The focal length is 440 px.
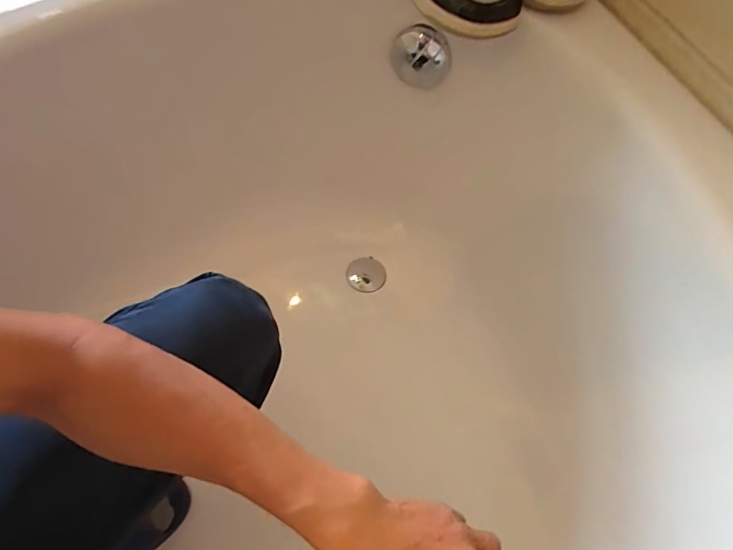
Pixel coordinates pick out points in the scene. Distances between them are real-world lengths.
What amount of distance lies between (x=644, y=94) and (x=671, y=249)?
8.11 inches

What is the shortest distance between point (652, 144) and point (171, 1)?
2.022 feet

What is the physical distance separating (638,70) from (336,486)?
0.548 m

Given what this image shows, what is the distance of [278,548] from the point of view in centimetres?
61.1

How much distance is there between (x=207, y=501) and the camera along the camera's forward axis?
2.028 ft

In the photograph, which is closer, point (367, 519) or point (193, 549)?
point (367, 519)

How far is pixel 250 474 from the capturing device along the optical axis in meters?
0.290

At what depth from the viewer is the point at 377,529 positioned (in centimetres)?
29.7

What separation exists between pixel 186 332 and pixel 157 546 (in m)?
0.402

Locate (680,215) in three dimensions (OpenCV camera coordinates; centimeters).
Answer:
(40.6, -7.7, 56.3)

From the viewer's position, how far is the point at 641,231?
0.602 meters

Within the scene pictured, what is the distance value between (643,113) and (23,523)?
2.429 ft

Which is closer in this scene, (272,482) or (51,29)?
(272,482)

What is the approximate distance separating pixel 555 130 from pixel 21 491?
68.8cm

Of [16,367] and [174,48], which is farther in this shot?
[174,48]

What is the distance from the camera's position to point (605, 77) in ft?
1.727

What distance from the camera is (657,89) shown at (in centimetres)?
51.2

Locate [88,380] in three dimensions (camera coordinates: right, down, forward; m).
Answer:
(-0.182, 0.069, 0.285)

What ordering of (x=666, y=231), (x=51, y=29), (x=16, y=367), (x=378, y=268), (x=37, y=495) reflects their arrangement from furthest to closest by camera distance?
(x=378, y=268)
(x=666, y=231)
(x=51, y=29)
(x=37, y=495)
(x=16, y=367)

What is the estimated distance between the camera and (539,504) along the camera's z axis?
61.5 centimetres

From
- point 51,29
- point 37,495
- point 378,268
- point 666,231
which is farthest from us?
point 378,268

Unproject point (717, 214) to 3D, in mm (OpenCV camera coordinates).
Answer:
(438, -75, 543)

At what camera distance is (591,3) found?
46.2 centimetres
